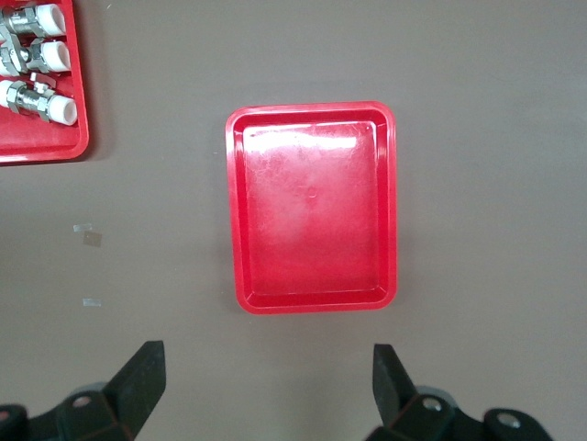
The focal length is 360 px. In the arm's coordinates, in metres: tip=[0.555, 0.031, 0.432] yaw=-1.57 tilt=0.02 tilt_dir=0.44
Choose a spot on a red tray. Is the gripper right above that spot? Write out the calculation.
Red tray: pixel (313, 165)
Where the gripper would land: (289, 233)
Error right in the image ≈ 0.040 m
Error up in the image ≈ 0.110 m
Image right, in the arm's axes = (cos(yaw), sin(yaw)) = (cos(-1.57), sin(-1.57)) = (0.001, -1.000)
Image up, in the arm's axes = (-sin(yaw), cos(yaw)) = (1.000, 0.001)
Move = error right · image right + error up · image up = 0.040 · (0.001, -1.000) + 0.110 · (1.000, 0.001) = (0.110, -0.040) m
Target = tip + move = (0.555, 0.031) + (0.110, -0.040) = (0.665, -0.009) m
Length of the move = √(0.110² + (-0.040)²) = 0.117 m
Lined up (within 0.02 m)? 0.117 ≥ 0.02, so no
